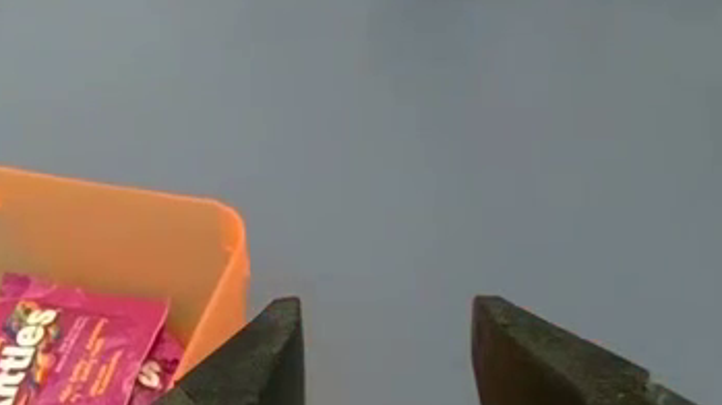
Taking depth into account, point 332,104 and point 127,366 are 19.5cm apart.
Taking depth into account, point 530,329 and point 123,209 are 18.7cm apart.
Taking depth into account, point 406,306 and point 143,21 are 29.8cm apart.
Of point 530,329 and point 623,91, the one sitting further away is point 623,91.
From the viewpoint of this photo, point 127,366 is 24.8cm away.
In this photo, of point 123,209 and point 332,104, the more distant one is point 332,104.
